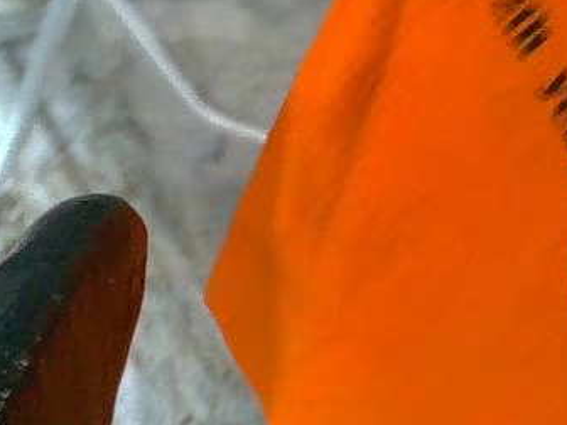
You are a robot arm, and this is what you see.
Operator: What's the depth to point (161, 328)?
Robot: Around 83.1 centimeters.
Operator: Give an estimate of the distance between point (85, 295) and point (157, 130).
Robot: Around 95.5 centimeters.
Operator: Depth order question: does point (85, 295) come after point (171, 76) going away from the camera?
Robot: No.
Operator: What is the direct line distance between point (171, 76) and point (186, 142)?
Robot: About 21.8 centimeters apart.
